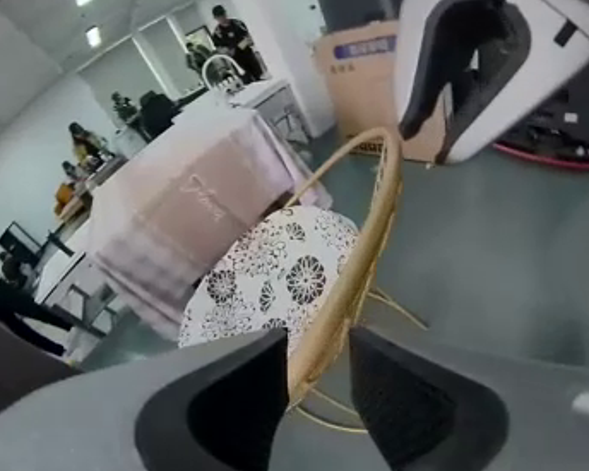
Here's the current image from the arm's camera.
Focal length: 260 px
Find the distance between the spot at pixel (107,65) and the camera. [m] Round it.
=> About 4.2 m.
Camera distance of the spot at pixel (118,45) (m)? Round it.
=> About 4.1 m.
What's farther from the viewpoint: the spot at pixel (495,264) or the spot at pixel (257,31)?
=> The spot at pixel (257,31).
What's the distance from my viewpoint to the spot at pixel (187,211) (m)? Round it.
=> About 0.7 m.
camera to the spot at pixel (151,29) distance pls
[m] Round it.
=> About 4.3 m.
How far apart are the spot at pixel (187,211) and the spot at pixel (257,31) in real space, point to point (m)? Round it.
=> About 1.4 m.
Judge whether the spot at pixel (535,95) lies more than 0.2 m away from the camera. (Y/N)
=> N.
